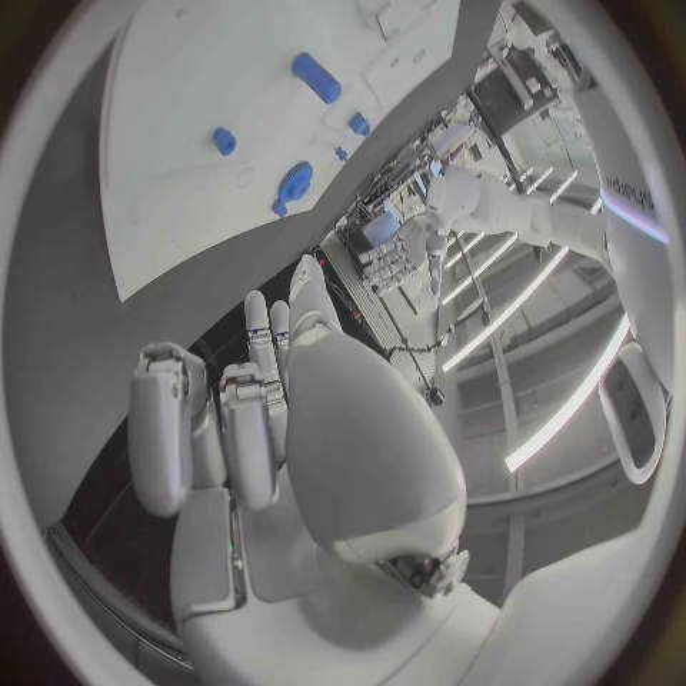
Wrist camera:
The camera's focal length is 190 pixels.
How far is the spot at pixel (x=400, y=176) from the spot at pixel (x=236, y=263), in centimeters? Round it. 68
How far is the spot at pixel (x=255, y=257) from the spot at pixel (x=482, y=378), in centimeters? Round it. 361
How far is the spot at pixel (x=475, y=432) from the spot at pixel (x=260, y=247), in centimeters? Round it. 326
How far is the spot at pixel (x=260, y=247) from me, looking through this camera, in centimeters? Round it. 39
